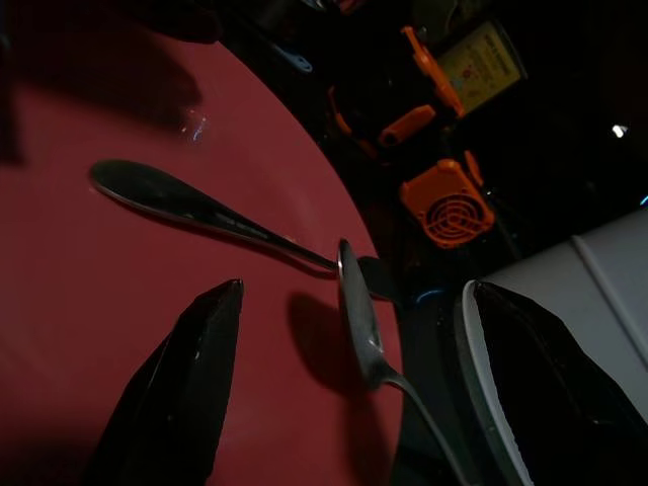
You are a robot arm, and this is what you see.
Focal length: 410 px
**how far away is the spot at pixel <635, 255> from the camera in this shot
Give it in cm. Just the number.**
26.6

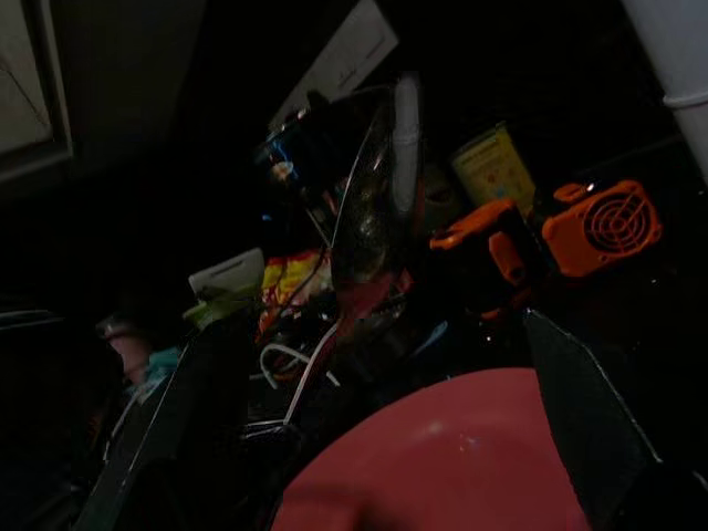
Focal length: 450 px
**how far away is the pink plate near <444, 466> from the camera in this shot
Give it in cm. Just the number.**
24.2

